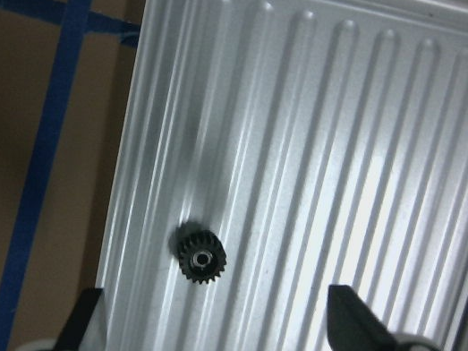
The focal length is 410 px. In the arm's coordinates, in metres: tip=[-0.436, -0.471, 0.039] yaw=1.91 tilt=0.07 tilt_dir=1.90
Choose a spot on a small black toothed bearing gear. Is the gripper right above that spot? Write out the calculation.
Small black toothed bearing gear: pixel (200, 249)
Spot straight below the gripper: (207, 278)
Error right in the image ≈ -0.003 m
Error up in the image ≈ 0.014 m
Image right, in the arm's axes = (cos(yaw), sin(yaw)) = (cos(1.91), sin(1.91)) = (-0.333, 0.943)
Image up, in the arm's axes = (-sin(yaw), cos(yaw)) = (-0.943, -0.333)
Move = error right × image right + error up × image up = -0.003 × (-0.333, 0.943) + 0.014 × (-0.943, -0.333) = (-0.012, -0.007) m
Goal = tip + move = (-0.436, -0.471) + (-0.012, -0.007) = (-0.448, -0.478) m
Length of the move = √((-0.012)² + (-0.007)²) = 0.014 m
Lined up (within 0.02 m)? 0.014 < 0.02, so yes
